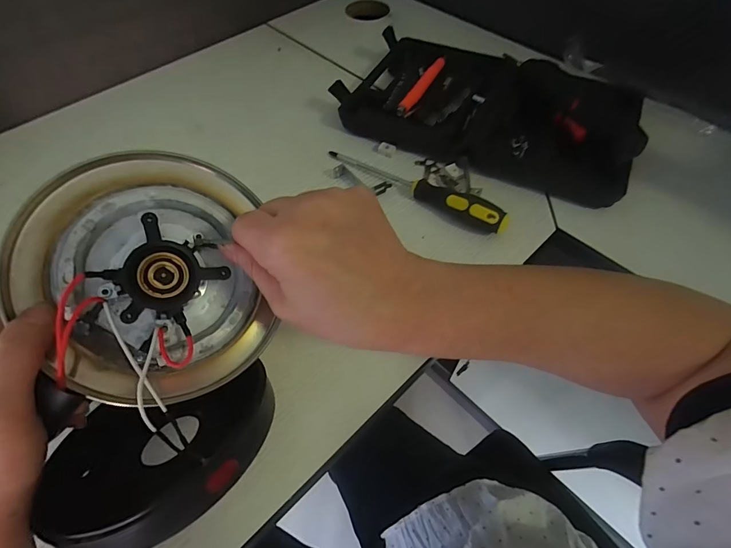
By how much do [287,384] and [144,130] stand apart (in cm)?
39.5

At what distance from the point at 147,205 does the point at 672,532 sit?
33.9 centimetres

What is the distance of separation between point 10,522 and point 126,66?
619 mm

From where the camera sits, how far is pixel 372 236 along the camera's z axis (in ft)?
0.617

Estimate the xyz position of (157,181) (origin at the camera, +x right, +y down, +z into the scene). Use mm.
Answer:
(-126, -56, 232)

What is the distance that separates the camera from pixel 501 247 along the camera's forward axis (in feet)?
1.295

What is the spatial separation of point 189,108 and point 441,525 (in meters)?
0.616

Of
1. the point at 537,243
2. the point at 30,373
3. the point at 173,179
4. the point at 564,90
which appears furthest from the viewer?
the point at 564,90

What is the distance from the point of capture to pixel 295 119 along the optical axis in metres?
0.510

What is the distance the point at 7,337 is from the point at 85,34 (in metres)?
0.550

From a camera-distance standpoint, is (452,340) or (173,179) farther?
(173,179)

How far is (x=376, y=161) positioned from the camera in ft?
1.523

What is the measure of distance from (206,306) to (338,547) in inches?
31.43

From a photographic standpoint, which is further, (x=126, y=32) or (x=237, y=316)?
(x=126, y=32)

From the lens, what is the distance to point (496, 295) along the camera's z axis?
20.5 cm

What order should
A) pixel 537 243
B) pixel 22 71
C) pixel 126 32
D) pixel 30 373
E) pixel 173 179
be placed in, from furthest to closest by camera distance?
pixel 126 32 → pixel 22 71 → pixel 537 243 → pixel 173 179 → pixel 30 373

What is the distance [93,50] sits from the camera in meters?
0.546

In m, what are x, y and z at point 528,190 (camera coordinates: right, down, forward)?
(0.186, -0.096, 0.438)

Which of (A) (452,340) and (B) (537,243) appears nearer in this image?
(A) (452,340)

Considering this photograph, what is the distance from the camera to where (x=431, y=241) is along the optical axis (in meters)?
0.398

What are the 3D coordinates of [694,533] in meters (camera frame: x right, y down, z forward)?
(0.166, 0.131, 0.193)

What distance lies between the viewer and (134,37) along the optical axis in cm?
56.6

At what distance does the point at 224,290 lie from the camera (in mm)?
243
